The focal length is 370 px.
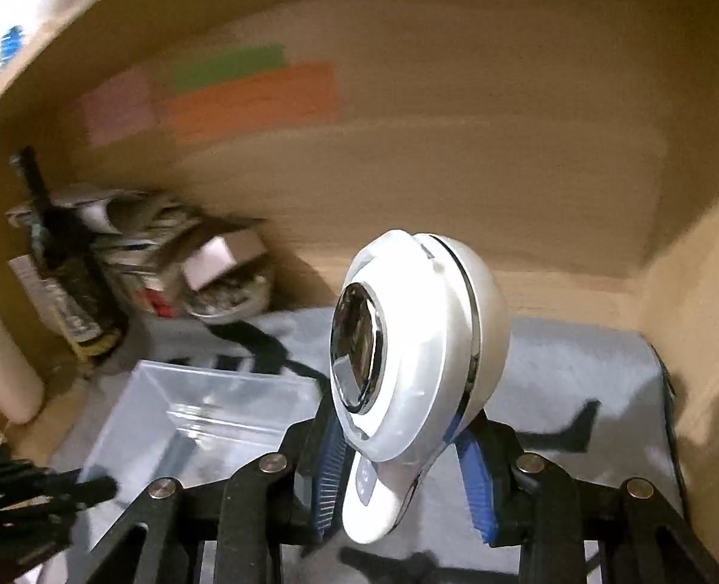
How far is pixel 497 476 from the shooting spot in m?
0.07

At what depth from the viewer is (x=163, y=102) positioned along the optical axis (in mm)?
350

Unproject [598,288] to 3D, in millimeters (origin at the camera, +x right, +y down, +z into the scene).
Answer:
(259, -5, 345)

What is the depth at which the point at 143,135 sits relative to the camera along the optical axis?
382mm

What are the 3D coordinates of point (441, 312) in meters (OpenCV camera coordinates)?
(0.017, 0.004, 0.076)

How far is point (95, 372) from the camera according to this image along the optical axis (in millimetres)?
346

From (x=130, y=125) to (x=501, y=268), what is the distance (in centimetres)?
48.7

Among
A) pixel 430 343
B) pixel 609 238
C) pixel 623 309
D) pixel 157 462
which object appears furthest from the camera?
pixel 623 309

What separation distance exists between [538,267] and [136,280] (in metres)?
0.44

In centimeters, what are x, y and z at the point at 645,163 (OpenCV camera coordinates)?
(26.1, -12.4, 25.3)

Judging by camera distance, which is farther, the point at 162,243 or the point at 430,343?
the point at 162,243

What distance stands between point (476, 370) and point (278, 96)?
34.0 centimetres

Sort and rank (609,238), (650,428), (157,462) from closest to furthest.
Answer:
(650,428), (157,462), (609,238)

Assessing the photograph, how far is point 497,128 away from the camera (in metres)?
0.29

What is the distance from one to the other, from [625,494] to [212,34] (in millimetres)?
442

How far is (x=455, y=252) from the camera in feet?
0.29

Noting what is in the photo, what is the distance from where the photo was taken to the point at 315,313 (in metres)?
0.40

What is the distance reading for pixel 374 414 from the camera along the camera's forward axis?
0.08 metres

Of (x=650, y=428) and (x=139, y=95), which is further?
(x=139, y=95)

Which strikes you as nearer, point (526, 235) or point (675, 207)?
point (675, 207)

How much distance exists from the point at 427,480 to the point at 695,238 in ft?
0.95

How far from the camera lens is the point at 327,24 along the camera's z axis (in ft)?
0.88

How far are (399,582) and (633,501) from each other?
0.20 m
